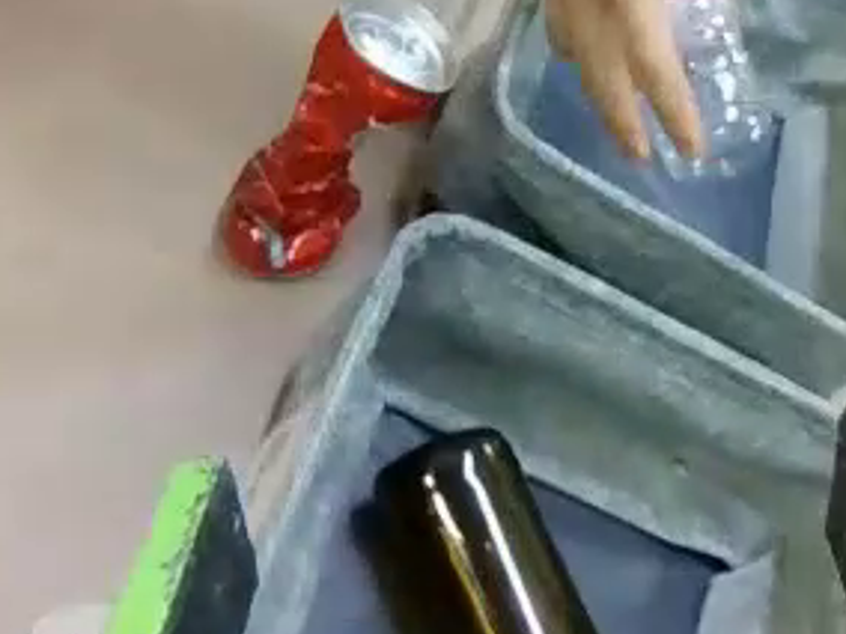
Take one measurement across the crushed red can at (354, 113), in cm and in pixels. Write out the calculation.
True size: about 13.0 cm
Endpoints: (260, 275), (419, 3)
Size in pixels = sqrt((419 - 260)^2 + (275 - 3)^2) = 315 px
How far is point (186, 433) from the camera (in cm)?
40.2
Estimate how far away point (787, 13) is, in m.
0.624
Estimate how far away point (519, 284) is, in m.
0.395
